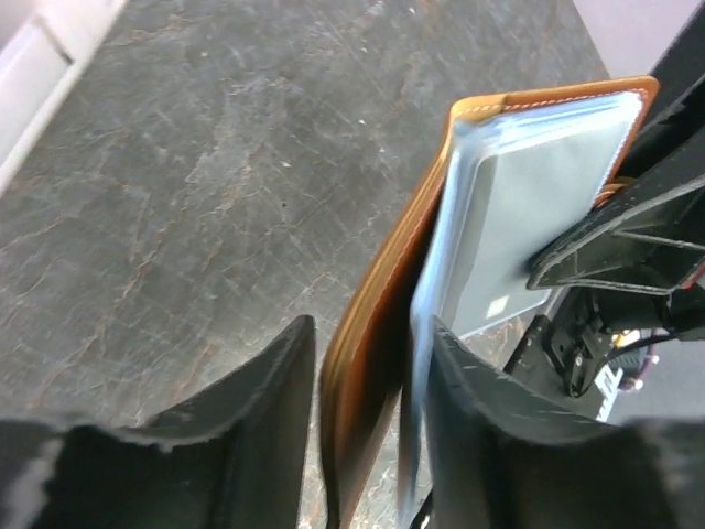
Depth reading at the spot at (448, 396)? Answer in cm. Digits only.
8.8
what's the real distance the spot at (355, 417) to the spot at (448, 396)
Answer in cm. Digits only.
2.9
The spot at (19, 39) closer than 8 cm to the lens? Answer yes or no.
No.
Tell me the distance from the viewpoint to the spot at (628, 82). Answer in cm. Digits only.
13.6
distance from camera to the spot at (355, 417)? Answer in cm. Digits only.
10.9
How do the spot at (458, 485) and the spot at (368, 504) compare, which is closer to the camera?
spot at (458, 485)
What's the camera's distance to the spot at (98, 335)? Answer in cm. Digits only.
22.1
